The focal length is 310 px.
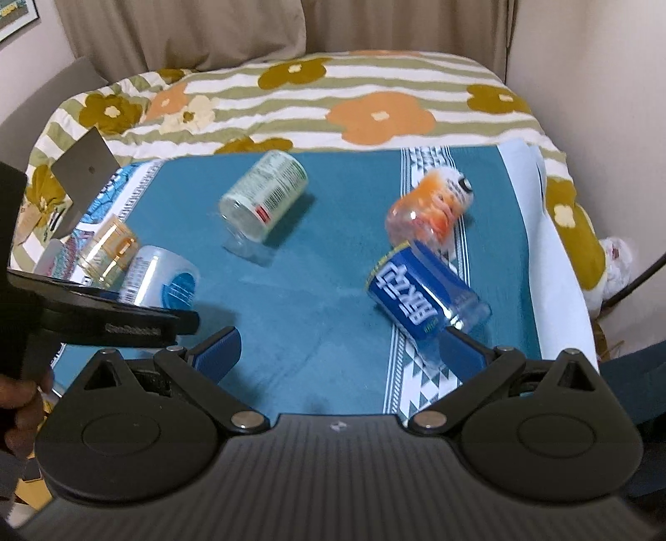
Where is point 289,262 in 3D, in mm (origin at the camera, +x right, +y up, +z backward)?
(-48, -7, -309)

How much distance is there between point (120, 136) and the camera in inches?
37.60

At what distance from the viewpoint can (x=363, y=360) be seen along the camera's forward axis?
0.804ft

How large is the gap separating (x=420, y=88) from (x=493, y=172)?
0.649 meters

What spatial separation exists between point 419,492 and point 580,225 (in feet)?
1.851

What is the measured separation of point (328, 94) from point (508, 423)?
0.978 metres

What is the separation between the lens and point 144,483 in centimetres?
3.3

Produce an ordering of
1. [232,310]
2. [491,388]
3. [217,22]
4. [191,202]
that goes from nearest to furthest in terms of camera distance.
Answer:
[491,388] < [232,310] < [191,202] < [217,22]

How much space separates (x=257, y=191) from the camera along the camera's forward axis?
0.289 metres

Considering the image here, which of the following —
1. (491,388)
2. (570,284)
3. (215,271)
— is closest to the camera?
(491,388)

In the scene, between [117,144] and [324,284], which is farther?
[117,144]

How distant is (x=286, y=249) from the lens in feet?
1.047

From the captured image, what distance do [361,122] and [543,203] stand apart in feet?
2.024

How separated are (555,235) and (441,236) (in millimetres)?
106

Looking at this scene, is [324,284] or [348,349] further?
[324,284]

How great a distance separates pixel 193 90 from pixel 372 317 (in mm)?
1240

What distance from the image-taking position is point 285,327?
0.270m

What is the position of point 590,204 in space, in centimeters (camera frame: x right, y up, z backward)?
(72.6, 14.9, -66.3)

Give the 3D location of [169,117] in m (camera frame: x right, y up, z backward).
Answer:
(-0.641, 0.532, -0.979)

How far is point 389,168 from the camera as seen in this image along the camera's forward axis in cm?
37.7

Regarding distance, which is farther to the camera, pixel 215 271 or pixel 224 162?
pixel 224 162

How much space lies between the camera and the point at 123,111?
3.328 ft

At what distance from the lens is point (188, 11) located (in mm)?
1015
